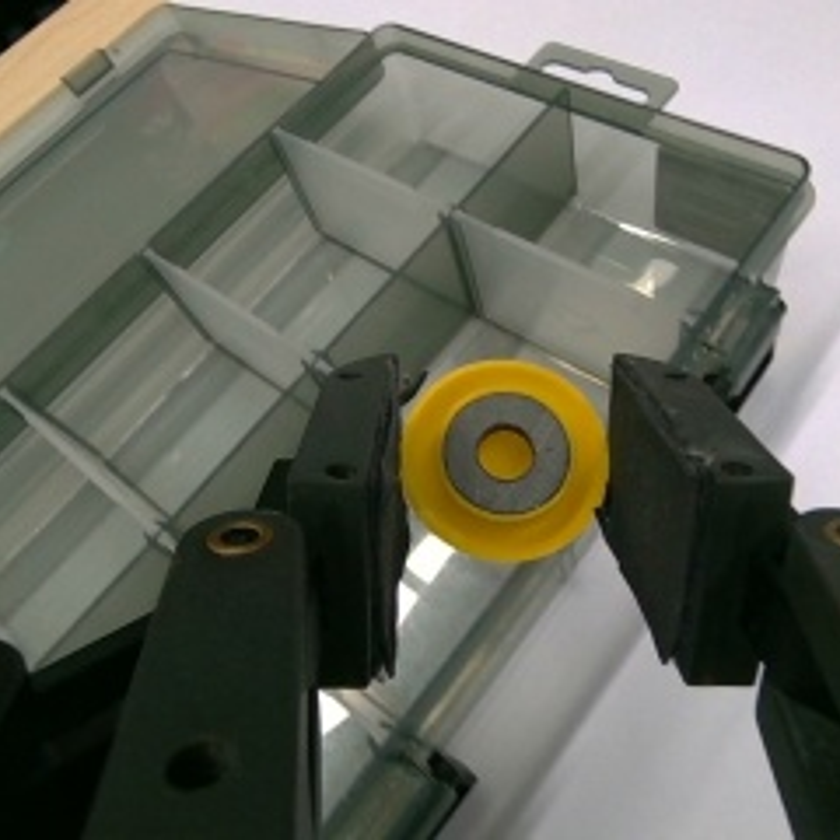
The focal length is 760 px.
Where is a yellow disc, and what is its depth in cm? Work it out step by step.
Pixel: (512, 537)
Opposite edges: (404, 462), (607, 462)
Apparent size = 607 − 404 = 203 px
Real size ≈ 2.5 cm
Depth = focal length × real size / apparent size = 760 × 2.5 / 203 = 9.4 cm
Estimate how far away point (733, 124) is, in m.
0.23
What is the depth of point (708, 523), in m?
0.07
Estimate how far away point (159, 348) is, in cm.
23.0
